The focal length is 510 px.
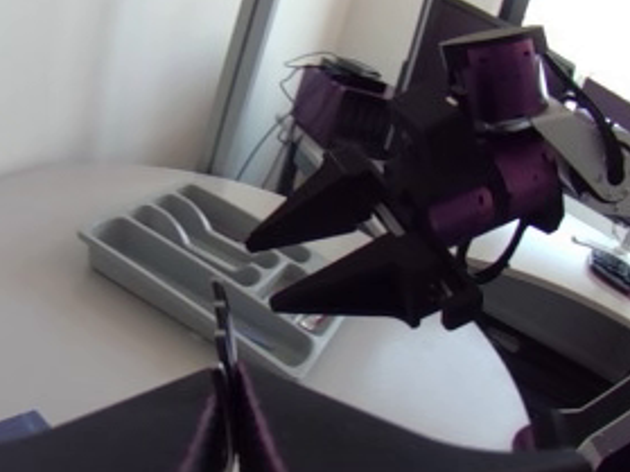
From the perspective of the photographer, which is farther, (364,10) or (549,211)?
(364,10)

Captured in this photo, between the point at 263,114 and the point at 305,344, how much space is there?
1133mm

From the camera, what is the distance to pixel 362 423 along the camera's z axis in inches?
2.58

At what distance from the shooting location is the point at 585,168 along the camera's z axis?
0.938 feet

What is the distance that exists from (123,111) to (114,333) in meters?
0.665

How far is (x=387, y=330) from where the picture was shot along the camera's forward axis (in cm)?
80.0

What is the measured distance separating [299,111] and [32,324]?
3.859 ft

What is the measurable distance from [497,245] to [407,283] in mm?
1158

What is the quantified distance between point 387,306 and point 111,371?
388mm

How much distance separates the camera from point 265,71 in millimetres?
1667

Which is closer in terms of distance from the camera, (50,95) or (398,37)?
(50,95)

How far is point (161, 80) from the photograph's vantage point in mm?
1157

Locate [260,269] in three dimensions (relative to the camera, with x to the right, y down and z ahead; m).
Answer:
(-0.078, 0.049, 0.741)

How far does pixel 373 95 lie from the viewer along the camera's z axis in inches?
57.26

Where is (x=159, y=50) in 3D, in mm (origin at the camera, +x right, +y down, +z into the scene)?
(-350, -433, 1093)

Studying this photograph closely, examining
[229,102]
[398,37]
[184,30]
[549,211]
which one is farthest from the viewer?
[398,37]

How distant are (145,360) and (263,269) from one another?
0.234 metres

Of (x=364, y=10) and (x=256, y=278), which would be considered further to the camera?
(x=364, y=10)

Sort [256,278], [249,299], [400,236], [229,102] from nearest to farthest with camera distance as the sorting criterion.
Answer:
[400,236]
[249,299]
[256,278]
[229,102]

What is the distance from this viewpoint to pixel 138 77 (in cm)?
107.4

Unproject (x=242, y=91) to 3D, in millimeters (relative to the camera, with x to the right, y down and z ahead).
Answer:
(-144, -300, 1026)

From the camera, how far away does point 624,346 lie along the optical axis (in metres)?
2.075

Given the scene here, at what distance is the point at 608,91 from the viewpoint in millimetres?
1548
